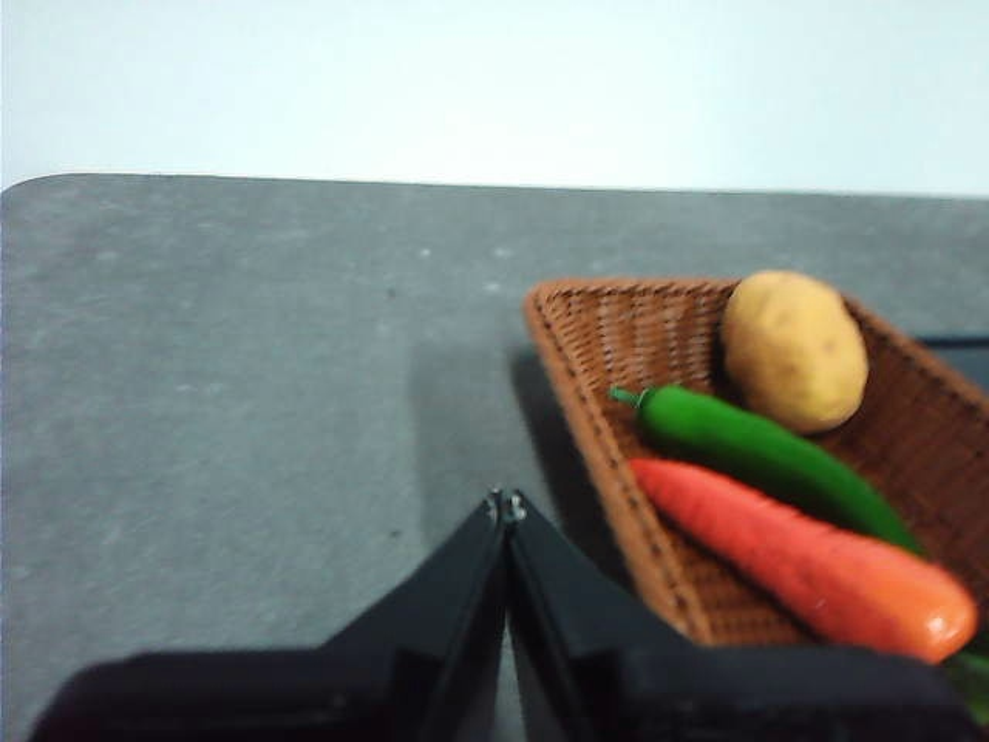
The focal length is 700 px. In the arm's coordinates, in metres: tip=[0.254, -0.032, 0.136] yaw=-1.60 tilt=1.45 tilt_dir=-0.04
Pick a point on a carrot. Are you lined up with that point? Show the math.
Carrot: at (804, 563)
Where the gripper would land if it went straight down: below the picture
Error right in the picture ≈ 0.113 m
Error up in the picture ≈ 0.084 m
Picture right, in the arm's axes = (cos(yaw), sin(yaw)) = (cos(-1.60), sin(-1.60)) = (-0.029, -1.000)
Picture up, in the arm's axes = (-sin(yaw), cos(yaw)) = (1.000, -0.029)
Move = error right * picture right + error up * picture up = 0.113 * (-0.029, -1.000) + 0.084 * (1.000, -0.029) = (0.081, -0.115) m
Goal = tip + move = (0.254, -0.032) + (0.081, -0.115) = (0.335, -0.147) m
Distance to move = sqrt(0.081^2 + (-0.115)^2) = 0.141 m
Lined up (within 0.02 m)? 0.141 >= 0.02, so no
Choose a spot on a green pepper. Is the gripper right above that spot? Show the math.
Green pepper: at (759, 458)
Where the gripper would land if it went straight down: below the picture
Error right in the picture ≈ 0.120 m
Error up in the picture ≈ 0.154 m
Picture right, in the arm's axes = (cos(yaw), sin(yaw)) = (cos(-1.60), sin(-1.60)) = (-0.029, -1.000)
Picture up, in the arm's axes = (-sin(yaw), cos(yaw)) = (1.000, -0.029)
Move = error right * picture right + error up * picture up = 0.120 * (-0.029, -1.000) + 0.154 * (1.000, -0.029) = (0.151, -0.124) m
Goal = tip + move = (0.254, -0.032) + (0.151, -0.124) = (0.405, -0.156) m
Distance to move = sqrt(0.151^2 + (-0.124)^2) = 0.195 m
Lined up (within 0.02 m)? 0.195 >= 0.02, so no
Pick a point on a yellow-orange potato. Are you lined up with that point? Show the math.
Yellow-orange potato: at (795, 351)
Where the gripper would land if it went straight down: below the picture
Error right in the picture ≈ 0.146 m
Error up in the picture ≈ 0.204 m
Picture right, in the arm's axes = (cos(yaw), sin(yaw)) = (cos(-1.60), sin(-1.60)) = (-0.029, -1.000)
Picture up, in the arm's axes = (-sin(yaw), cos(yaw)) = (1.000, -0.029)
Move = error right * picture right + error up * picture up = 0.146 * (-0.029, -1.000) + 0.204 * (1.000, -0.029) = (0.200, -0.152) m
Goal = tip + move = (0.254, -0.032) + (0.200, -0.152) = (0.454, -0.184) m
Distance to move = sqrt(0.200^2 + (-0.152)^2) = 0.251 m
Lined up (within 0.02 m)? 0.251 >= 0.02, so no
